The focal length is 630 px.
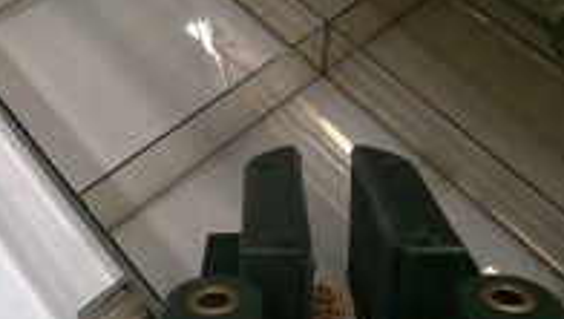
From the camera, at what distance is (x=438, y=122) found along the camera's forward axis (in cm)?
14.8

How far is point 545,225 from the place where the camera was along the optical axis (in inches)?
5.28

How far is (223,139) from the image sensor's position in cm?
14.5

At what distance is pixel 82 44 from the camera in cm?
15.9

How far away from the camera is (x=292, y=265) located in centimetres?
7.1

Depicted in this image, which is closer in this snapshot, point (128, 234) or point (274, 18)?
point (128, 234)

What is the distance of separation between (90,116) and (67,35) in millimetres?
28

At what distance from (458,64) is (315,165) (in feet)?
0.154

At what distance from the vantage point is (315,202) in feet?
0.441

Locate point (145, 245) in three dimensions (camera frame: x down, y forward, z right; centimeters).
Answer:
(1.8, 13.0, -2.8)

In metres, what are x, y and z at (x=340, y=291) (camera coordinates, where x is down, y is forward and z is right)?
(0.026, 0.124, 0.012)

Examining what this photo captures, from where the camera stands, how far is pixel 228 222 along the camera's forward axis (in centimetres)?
13.3

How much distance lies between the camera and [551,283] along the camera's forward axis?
0.419ft

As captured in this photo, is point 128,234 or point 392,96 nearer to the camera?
point 128,234

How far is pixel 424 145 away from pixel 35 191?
0.288ft

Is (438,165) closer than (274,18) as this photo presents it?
Yes

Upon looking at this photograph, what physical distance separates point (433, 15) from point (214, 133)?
66mm

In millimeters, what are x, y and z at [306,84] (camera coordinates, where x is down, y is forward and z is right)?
(-18, 153, 6)

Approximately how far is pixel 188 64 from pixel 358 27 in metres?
0.044

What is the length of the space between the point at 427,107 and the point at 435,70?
0.46 inches

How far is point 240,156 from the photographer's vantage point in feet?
0.468
